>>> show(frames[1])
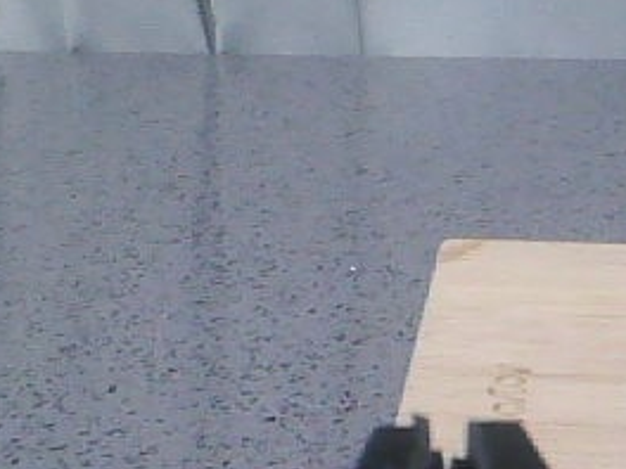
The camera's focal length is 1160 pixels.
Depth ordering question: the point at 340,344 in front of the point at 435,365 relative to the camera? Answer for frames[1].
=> No.
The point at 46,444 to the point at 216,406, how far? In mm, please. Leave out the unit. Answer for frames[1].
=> 44
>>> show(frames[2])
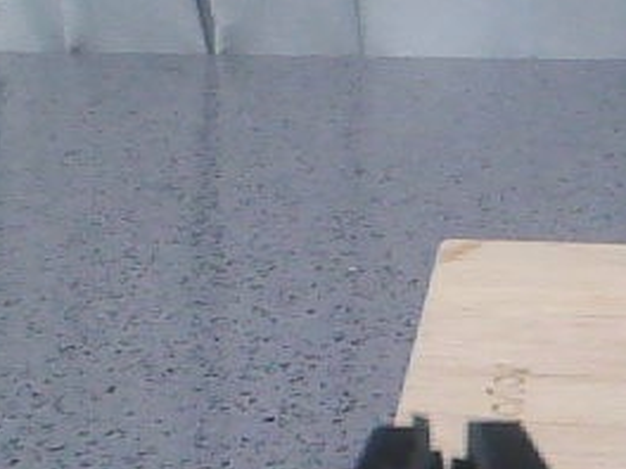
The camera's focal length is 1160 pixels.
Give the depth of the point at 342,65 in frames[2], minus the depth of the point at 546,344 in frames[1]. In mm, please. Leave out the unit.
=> 379
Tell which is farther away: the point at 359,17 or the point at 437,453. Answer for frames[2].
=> point at 359,17
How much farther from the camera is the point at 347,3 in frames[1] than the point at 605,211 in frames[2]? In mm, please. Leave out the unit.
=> 247
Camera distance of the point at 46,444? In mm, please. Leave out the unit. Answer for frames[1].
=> 308
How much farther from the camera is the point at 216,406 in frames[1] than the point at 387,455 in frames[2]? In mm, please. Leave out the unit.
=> 210
